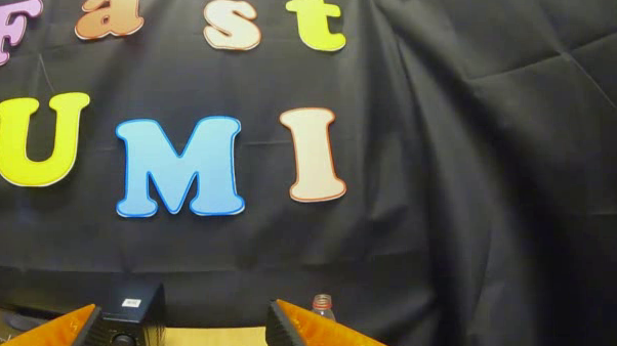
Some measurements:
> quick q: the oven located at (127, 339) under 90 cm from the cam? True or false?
True
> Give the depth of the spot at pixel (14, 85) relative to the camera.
Approximately 67 cm
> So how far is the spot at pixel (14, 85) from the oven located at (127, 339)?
Approximately 92 cm
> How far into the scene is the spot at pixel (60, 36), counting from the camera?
Approximately 75 cm
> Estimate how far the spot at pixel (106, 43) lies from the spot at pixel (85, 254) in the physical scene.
Approximately 73 cm
